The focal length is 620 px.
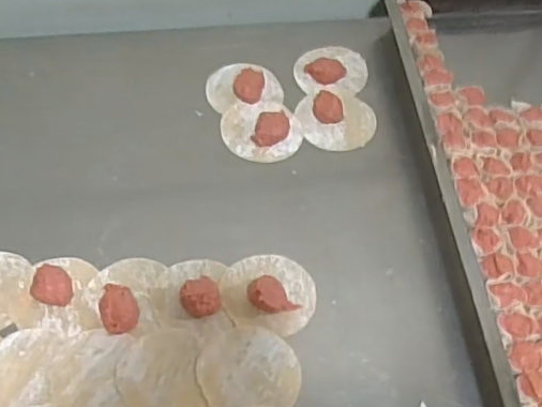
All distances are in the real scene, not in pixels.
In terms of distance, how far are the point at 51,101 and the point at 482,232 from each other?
46.6 centimetres

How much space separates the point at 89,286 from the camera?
55.9cm

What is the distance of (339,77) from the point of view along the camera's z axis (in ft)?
2.314

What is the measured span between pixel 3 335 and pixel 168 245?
0.163m

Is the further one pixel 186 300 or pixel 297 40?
pixel 297 40

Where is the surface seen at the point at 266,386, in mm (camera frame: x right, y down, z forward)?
(-4, 153, 517)

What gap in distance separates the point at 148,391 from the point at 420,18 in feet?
1.682

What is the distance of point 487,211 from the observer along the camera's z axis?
58.1 cm

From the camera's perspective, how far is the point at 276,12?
0.795m

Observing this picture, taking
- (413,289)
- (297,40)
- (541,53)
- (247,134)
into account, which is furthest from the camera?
(541,53)

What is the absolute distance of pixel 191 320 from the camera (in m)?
0.544

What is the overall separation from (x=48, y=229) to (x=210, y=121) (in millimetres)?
202

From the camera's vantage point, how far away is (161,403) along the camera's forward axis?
1.666 feet

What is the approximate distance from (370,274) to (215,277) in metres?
0.144

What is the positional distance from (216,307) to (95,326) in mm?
107

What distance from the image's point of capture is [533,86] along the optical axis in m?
0.905

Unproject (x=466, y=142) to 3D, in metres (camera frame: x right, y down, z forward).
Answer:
(0.199, -0.062, 0.629)

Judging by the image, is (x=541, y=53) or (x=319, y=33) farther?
(x=541, y=53)

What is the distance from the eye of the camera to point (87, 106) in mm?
676

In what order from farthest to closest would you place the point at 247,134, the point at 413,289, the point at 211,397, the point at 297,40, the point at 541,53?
1. the point at 541,53
2. the point at 297,40
3. the point at 247,134
4. the point at 413,289
5. the point at 211,397

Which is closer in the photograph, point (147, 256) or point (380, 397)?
point (380, 397)

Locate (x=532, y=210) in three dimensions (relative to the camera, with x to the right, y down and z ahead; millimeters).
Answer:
(248, 7, 587)

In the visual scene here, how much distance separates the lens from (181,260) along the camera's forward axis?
579 millimetres
